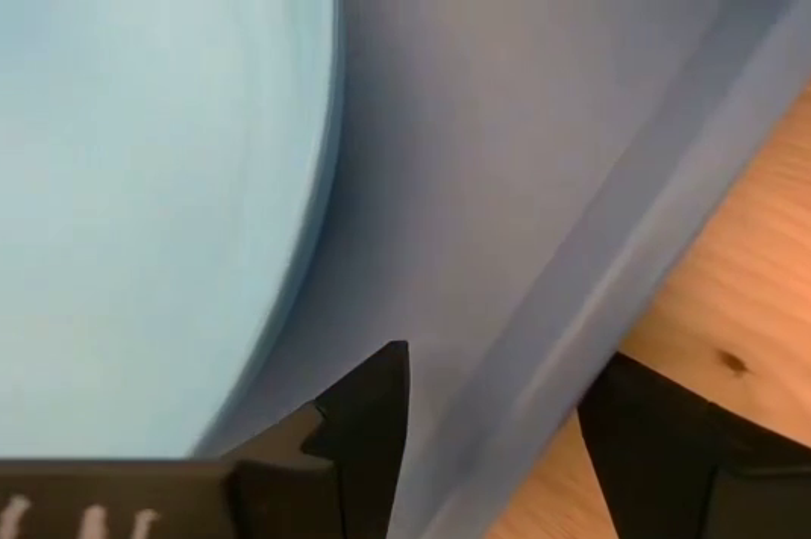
From the viewpoint of this photo, the plate at pixel 118,197 is 15.9 centimeters away.
The sideways and vertical offset from the gripper's axis to the plate at pixel 118,197 is 11.5 centimeters left and 2.3 centimeters up.
